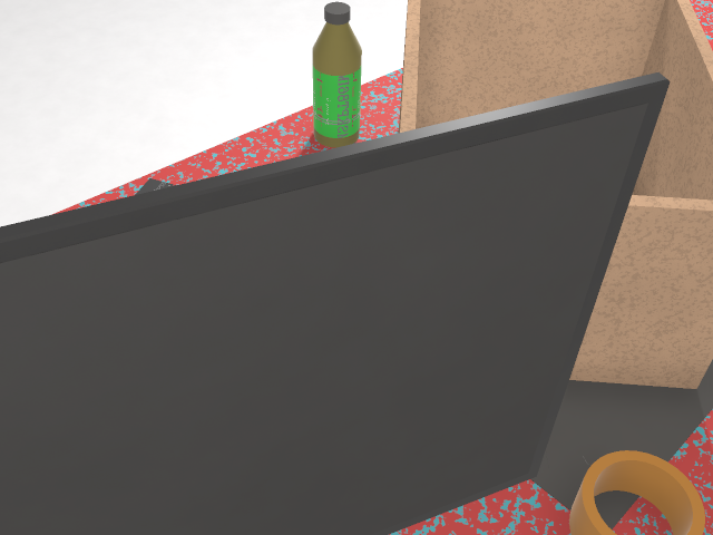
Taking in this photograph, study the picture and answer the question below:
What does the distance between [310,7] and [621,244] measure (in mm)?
2100

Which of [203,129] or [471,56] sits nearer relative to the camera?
[471,56]

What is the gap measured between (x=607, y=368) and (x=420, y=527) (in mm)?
239

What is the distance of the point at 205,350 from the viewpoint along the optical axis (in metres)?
0.340

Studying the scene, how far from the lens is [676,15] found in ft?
2.845

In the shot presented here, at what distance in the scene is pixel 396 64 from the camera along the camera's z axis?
2.333m

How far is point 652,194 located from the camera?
90.8 centimetres

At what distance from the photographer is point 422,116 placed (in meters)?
1.041

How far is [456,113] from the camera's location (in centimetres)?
103.4

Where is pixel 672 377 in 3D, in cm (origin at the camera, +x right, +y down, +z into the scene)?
(29.8, 10.4, 76.7)

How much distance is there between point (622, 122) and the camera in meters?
0.348

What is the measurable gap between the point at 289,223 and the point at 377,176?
3.8 centimetres

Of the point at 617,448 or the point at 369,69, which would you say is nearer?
the point at 617,448

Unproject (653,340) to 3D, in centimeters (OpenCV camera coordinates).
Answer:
(26.8, 6.6, 73.3)

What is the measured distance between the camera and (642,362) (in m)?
0.756

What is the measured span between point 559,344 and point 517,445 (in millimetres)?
96

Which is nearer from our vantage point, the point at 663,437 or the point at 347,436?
the point at 347,436
